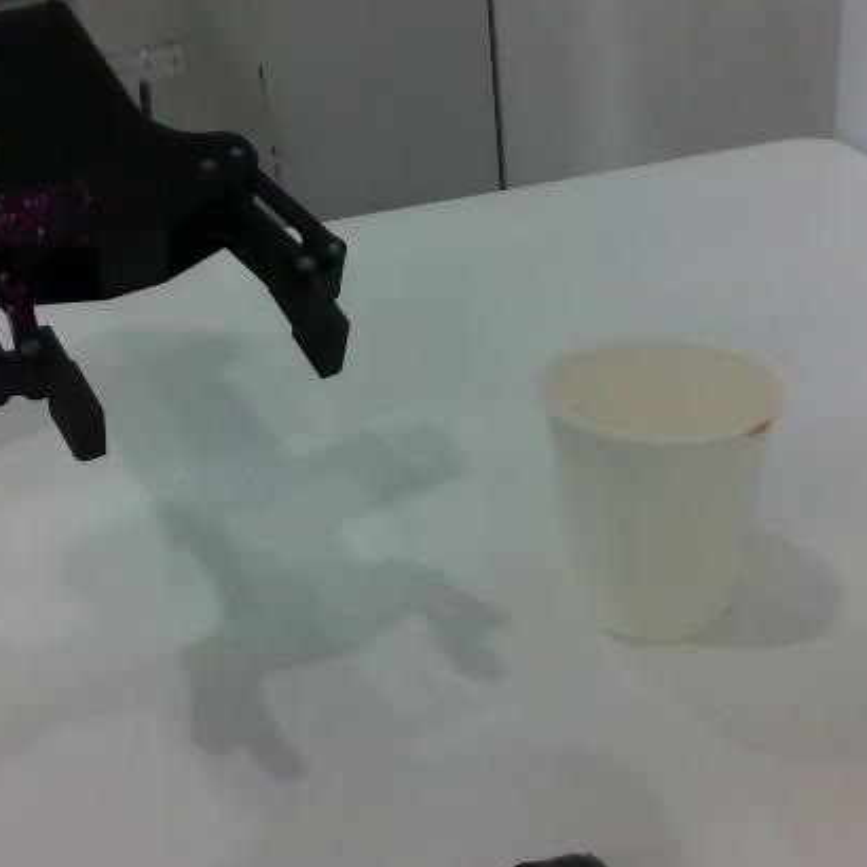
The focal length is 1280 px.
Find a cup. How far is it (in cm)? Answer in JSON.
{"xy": [660, 487], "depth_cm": 38.5}
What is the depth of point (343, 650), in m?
0.440
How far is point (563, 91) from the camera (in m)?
1.364
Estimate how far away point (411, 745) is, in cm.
39.7
